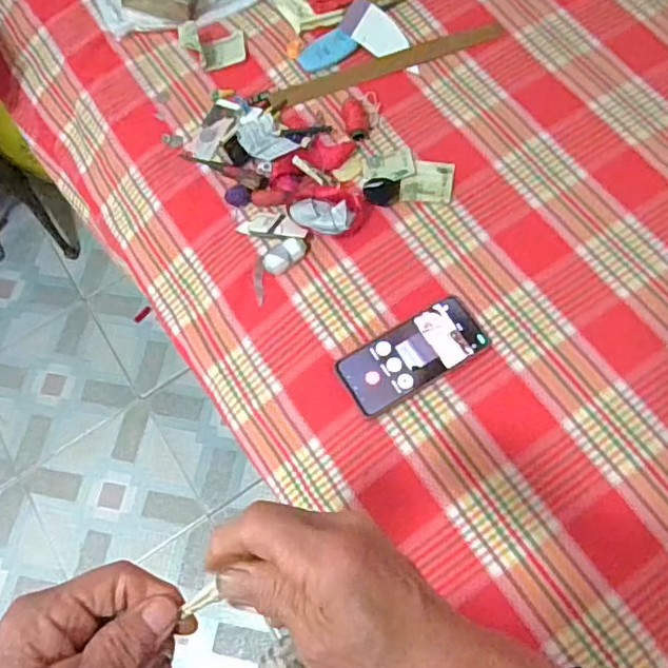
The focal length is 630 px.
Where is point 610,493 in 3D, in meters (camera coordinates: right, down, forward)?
(0.279, 0.161, 0.631)

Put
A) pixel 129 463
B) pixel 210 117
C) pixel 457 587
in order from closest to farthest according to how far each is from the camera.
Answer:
pixel 457 587
pixel 210 117
pixel 129 463

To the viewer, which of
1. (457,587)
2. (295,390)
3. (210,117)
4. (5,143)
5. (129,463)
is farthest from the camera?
(5,143)

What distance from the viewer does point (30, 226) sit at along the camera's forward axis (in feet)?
5.221

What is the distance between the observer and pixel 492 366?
692 mm

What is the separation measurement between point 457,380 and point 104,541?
964 mm

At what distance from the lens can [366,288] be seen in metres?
0.738

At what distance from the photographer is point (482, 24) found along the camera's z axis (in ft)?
2.888

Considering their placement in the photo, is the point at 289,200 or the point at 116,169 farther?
the point at 116,169

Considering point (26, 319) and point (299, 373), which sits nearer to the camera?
point (299, 373)

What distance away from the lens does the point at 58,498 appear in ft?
4.458

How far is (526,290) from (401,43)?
40.2 cm

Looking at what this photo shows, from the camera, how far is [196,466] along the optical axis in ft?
4.411

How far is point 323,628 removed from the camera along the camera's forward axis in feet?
0.899

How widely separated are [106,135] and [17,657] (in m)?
0.753

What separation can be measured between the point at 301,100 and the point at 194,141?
15.5cm

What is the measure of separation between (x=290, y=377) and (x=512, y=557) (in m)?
0.303

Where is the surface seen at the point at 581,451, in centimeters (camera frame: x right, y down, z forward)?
(25.6, 12.2, 64.9)

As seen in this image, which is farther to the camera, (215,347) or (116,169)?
(116,169)

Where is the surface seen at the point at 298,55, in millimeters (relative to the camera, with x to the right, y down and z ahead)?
(-49, -383, 860)

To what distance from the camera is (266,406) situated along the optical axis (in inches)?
28.64

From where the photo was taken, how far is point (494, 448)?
0.661m

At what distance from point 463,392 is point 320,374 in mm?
160
